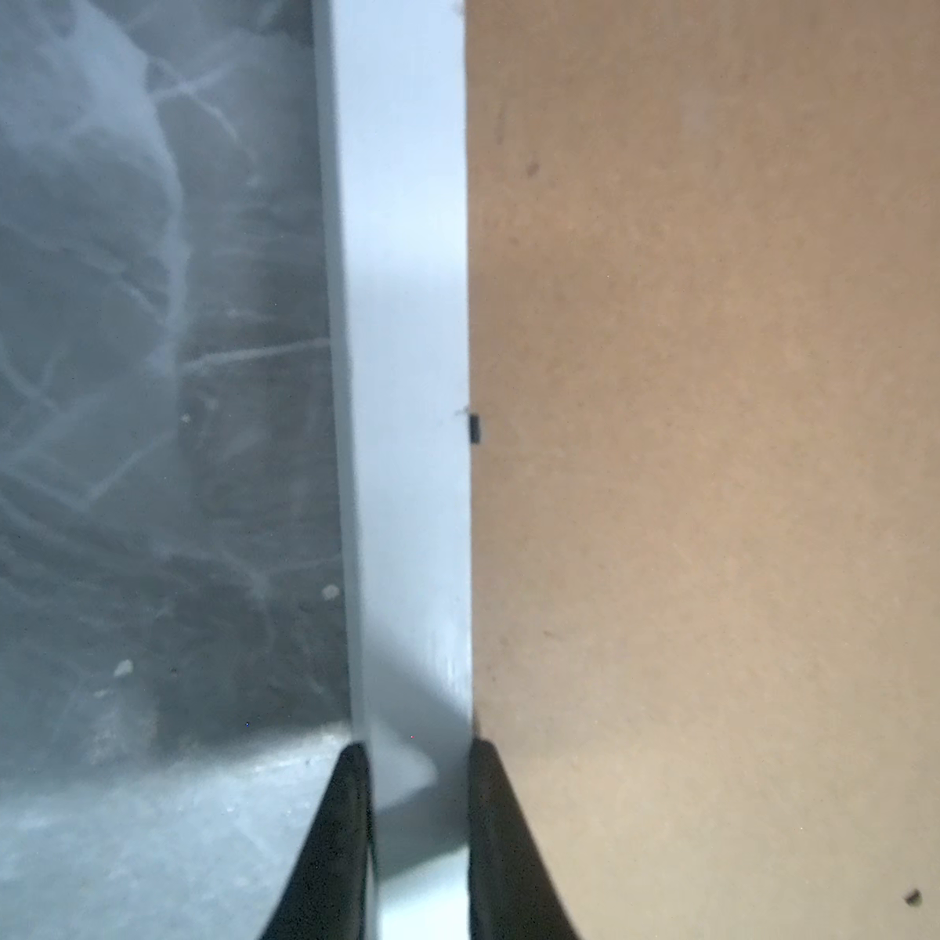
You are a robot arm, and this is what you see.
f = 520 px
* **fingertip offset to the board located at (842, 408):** right 0.081 metres, up 0.054 metres, forward 0.032 metres
